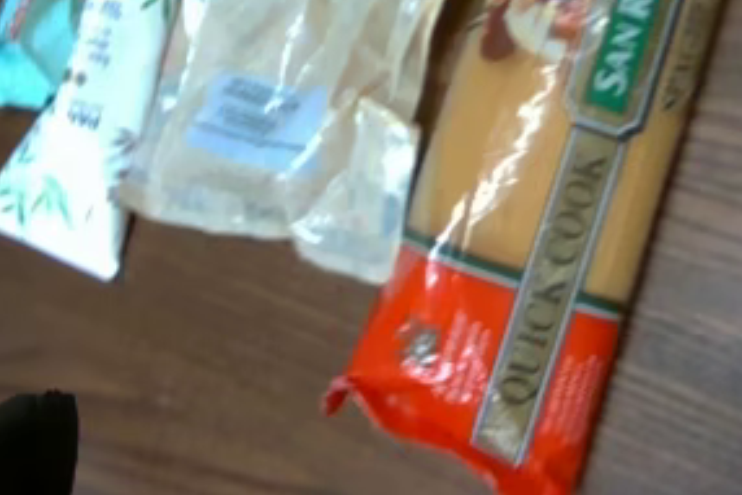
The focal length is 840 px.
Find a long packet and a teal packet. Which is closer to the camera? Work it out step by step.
Long packet: pixel (489, 343), depth ≈ 25.2 cm
Teal packet: pixel (22, 55), depth ≈ 39.5 cm
Comparison: 25.2 < 39.5
Closer: long packet
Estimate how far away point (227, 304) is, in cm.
34.9
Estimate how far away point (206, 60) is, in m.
0.368
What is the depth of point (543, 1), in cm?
26.5
